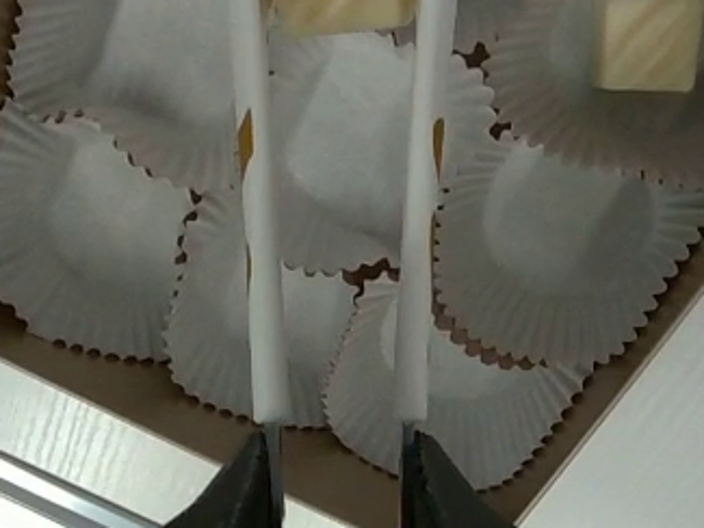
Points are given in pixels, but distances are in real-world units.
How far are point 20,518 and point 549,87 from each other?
0.904ft

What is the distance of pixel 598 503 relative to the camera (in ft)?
0.971

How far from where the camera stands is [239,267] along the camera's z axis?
0.250m

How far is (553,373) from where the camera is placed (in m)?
0.245

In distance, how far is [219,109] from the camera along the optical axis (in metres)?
0.253

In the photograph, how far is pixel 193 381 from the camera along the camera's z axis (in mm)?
260

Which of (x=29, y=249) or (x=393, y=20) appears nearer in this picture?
(x=393, y=20)

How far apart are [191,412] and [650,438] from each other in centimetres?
15.2

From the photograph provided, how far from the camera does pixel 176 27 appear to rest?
0.814 feet

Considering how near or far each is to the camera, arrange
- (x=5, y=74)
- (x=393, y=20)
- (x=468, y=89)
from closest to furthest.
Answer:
(x=393, y=20) < (x=468, y=89) < (x=5, y=74)

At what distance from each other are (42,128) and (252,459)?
0.167 meters

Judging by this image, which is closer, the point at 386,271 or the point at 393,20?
the point at 393,20

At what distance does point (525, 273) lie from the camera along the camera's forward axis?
0.246 metres

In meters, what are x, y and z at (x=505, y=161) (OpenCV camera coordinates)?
(0.042, -0.027, 0.231)

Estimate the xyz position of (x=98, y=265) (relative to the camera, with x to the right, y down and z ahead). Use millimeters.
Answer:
(-84, 1, 280)

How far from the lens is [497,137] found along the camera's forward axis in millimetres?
221

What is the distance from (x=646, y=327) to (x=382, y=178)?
0.087m

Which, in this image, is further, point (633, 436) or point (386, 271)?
point (633, 436)

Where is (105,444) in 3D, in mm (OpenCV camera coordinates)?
(-96, 70, 324)

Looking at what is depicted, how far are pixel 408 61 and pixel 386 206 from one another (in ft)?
0.142

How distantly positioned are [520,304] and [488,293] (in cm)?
1.0

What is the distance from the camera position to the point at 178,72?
0.253 meters

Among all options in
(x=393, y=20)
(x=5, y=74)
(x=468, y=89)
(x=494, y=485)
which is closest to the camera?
(x=393, y=20)
